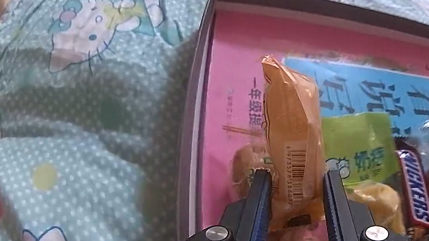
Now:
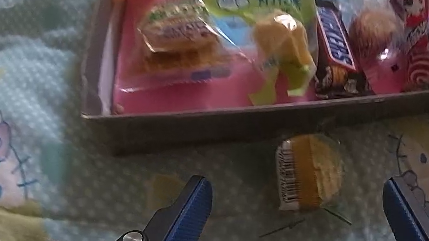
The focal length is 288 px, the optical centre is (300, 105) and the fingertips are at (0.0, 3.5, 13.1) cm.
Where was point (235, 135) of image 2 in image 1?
out of view
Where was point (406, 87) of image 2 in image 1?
out of view
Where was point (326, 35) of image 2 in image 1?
[411, 191]
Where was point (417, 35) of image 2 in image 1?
out of view
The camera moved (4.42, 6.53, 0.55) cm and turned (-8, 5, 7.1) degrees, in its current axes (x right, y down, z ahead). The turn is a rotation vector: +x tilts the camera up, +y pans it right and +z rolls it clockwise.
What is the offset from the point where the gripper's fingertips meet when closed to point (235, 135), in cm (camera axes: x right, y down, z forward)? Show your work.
In image 1: out of view, so can't triangulate
Depth by eye ≈ 13.7 cm
Right of the camera = (x - centre x) * depth / focal length = (235 - 300) * 13.7 / 288 = -3.1 cm
Down from the camera = (y - centre y) * depth / focal length = (135 - 105) * 13.7 / 288 = 1.4 cm
From the fingertips = (right, down, depth) - fingertips = (-3.1, 1.4, 13.7) - (0.0, 3.5, 13.1) = (-3.1, -2.1, 0.6) cm
Between the fingers? maybe
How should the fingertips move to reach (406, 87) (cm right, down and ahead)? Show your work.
In image 1: out of view, so can't triangulate
Depth by eye ≈ 19.3 cm
Right of the camera ≈ 7.5 cm
Down from the camera ≈ -1.3 cm
From the fingertips = (right, down, depth) - fingertips = (7.5, -1.3, 19.3) - (0.0, 3.5, 13.1) = (7.5, -4.8, 6.2) cm
Between the fingers? no
